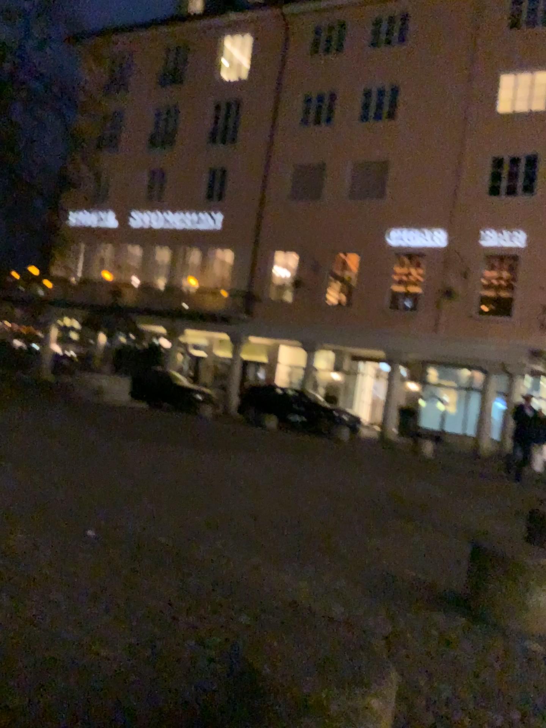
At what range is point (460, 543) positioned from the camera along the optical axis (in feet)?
16.1

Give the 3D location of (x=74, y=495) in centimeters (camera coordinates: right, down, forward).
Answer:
(-147, 103, 451)

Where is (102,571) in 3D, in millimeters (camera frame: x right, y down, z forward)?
(-865, 1099, 3104)

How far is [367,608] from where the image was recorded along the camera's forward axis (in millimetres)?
3178

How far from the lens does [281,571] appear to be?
3.53 m

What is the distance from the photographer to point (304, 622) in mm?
1931

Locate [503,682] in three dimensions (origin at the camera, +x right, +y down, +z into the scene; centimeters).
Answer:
(98, 139, 258)

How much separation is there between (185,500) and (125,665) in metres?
2.65

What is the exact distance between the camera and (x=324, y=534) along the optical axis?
454 centimetres

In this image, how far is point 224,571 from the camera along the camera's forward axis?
339cm

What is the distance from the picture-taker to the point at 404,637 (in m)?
2.91

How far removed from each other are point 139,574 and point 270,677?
1.70m

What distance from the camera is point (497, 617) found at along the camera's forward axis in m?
3.32

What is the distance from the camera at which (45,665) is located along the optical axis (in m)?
2.18
